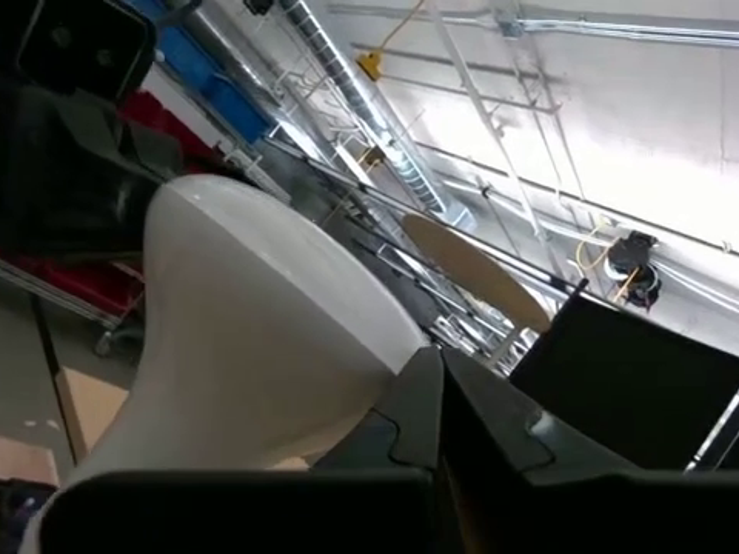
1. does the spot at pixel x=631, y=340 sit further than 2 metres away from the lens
no
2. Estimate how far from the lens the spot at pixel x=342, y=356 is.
about 0.11 metres
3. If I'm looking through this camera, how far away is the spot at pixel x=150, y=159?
about 0.19 metres
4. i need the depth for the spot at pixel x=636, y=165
about 2.97 metres
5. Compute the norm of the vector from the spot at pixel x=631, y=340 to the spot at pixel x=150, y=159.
about 1.25 metres
